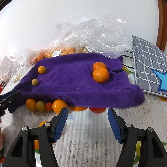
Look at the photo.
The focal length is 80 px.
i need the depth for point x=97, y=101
159 mm
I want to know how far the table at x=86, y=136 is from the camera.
124 mm
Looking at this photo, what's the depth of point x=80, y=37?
366 mm
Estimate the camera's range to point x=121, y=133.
62 mm
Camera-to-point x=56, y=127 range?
71 mm
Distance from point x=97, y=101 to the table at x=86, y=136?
74 mm
